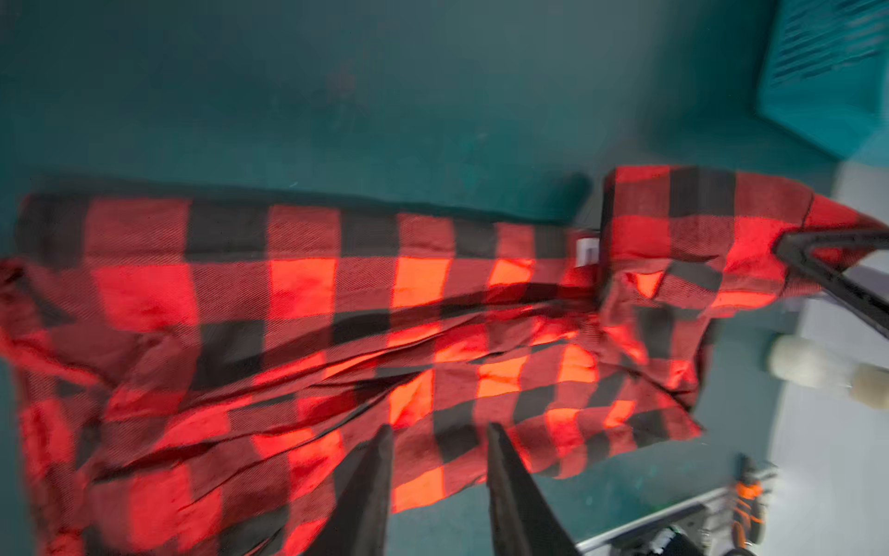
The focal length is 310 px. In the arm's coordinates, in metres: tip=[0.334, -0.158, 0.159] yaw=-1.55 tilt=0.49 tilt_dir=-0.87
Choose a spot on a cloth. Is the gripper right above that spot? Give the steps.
Cloth: pixel (220, 338)
Spot straight below the gripper: (362, 316)
Error right in the picture ≈ -0.084 m
Error up in the picture ≈ -0.004 m
Picture right, in the arm's axes = (cos(yaw), sin(yaw)) = (cos(-1.55), sin(-1.55)) = (0.021, -1.000)
Picture up, in the arm's axes = (-sin(yaw), cos(yaw)) = (1.000, 0.021)
Move = error right · picture right + error up · picture up = -0.084 · (0.021, -1.000) + (-0.004) · (1.000, 0.021) = (-0.006, 0.084) m
Target = tip + move = (0.334, -0.158) + (-0.006, 0.084) = (0.328, -0.074) m
Length of the move = √((-0.006)² + 0.084²) = 0.084 m
Lined up (within 0.02 m)? 0.084 ≥ 0.02, so no
